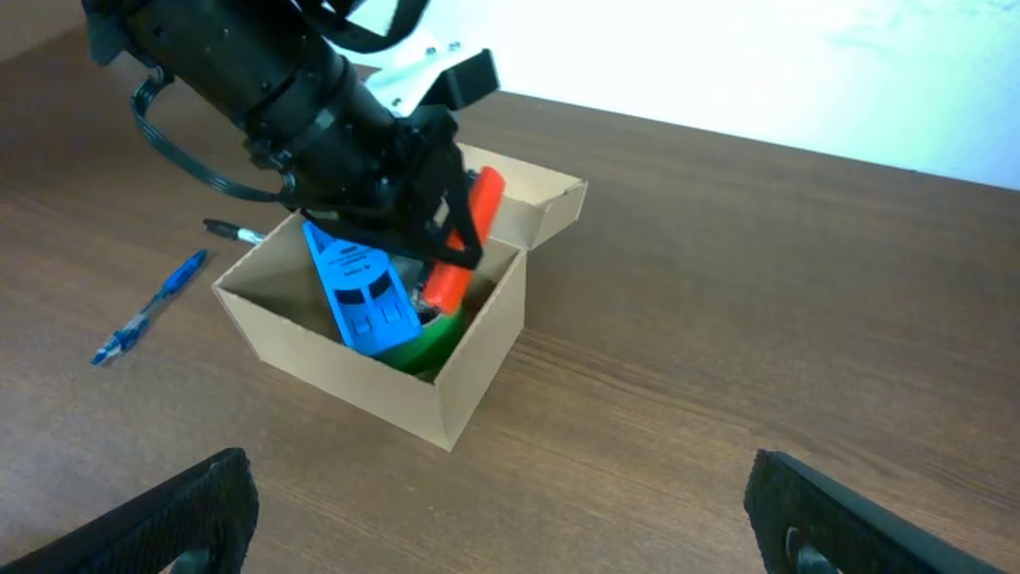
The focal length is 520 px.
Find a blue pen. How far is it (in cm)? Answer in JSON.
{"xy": [121, 342], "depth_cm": 45.8}
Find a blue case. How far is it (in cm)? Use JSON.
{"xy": [370, 303], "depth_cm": 37.6}
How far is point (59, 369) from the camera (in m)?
0.447
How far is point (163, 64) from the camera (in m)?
0.206
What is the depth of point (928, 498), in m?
0.374
